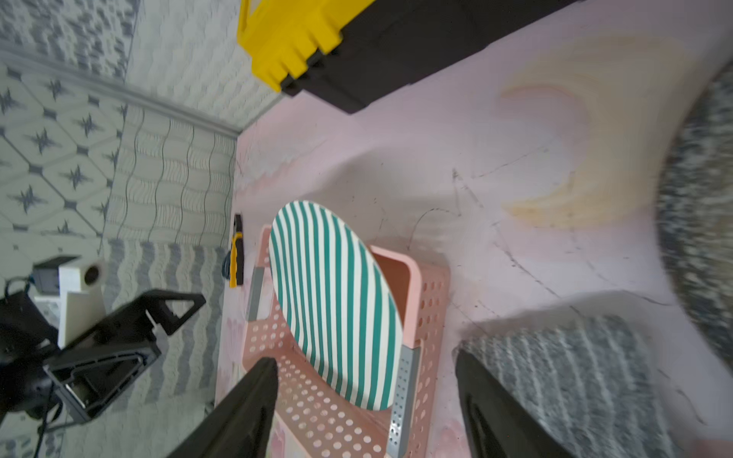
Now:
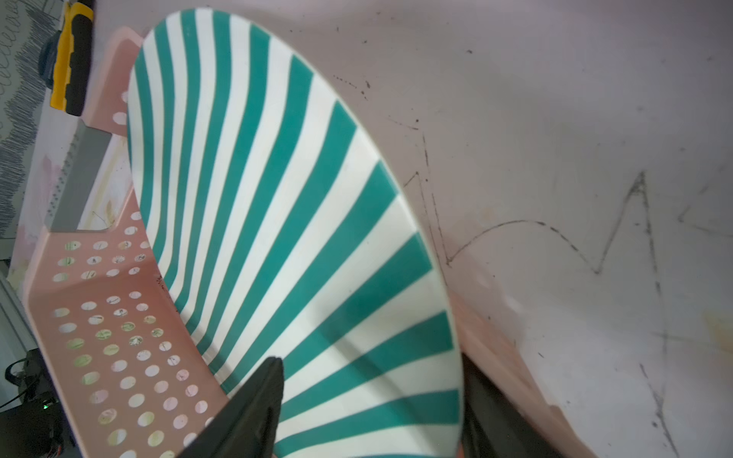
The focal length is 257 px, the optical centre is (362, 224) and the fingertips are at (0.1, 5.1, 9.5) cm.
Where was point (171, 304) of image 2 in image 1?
[301, 354]
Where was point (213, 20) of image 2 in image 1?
[291, 205]
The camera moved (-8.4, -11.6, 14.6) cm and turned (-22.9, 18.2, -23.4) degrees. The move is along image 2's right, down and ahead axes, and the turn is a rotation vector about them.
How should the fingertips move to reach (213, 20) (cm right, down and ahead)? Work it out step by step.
In image 1: (291, 205)
Lens distortion: small
Corrected for the turn = (291, 205) rotated by (22.9, -18.2, 23.4) degrees = (216, 23)
Disparity in x = 216 - 213 = 3 px, too small to triangulate
Estimated depth ≈ 8.6 cm
Right of the camera ≈ -5.0 cm
Down from the camera ≈ -6.4 cm
From the fingertips = (right, down, depth) - fingertips = (-5.0, -6.4, 8.6) - (0.1, 5.1, 9.5) = (-5.1, -11.5, -0.9) cm
Between the fingers? no
